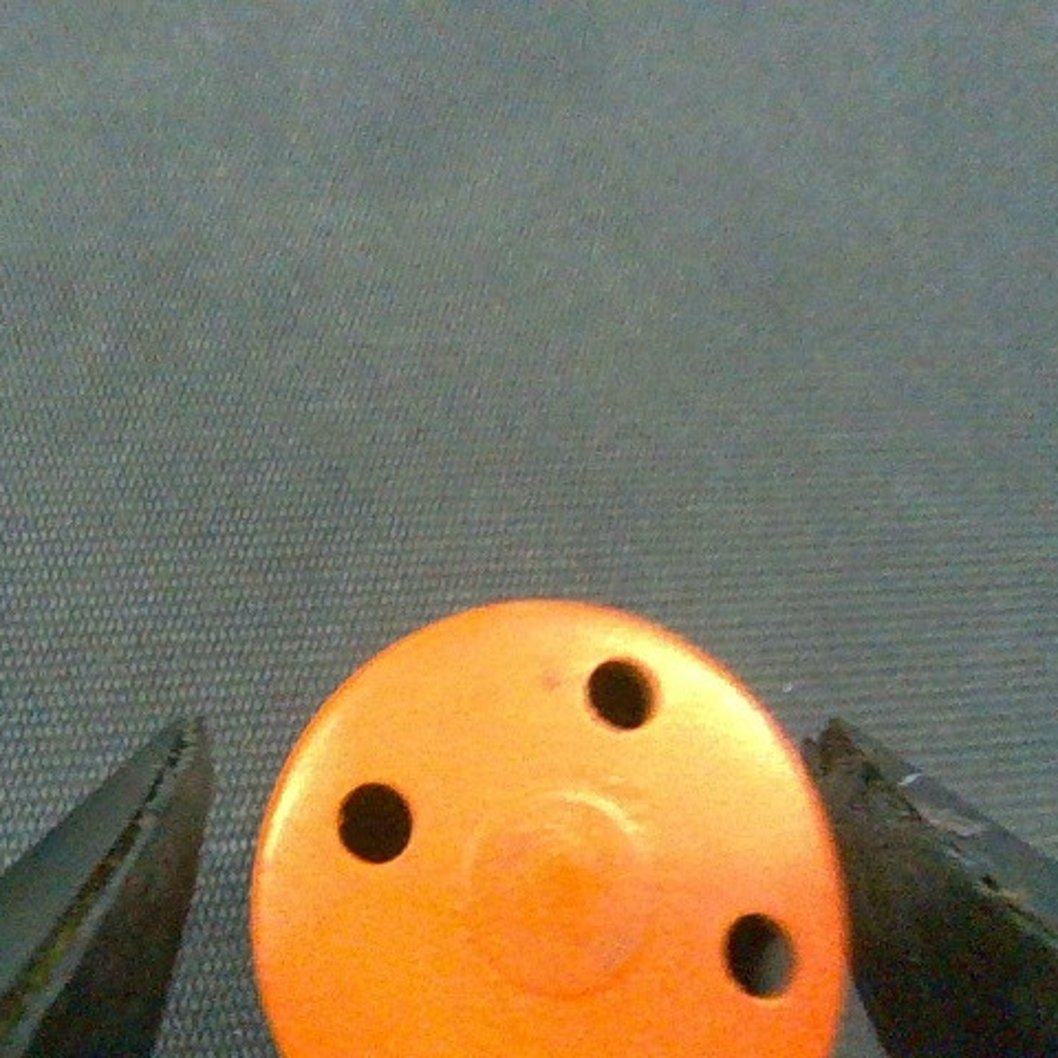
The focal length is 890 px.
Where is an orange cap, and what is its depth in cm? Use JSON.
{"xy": [545, 838], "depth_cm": 6.4}
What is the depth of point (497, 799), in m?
0.066
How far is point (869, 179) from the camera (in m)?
0.201
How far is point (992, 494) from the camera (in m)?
0.167
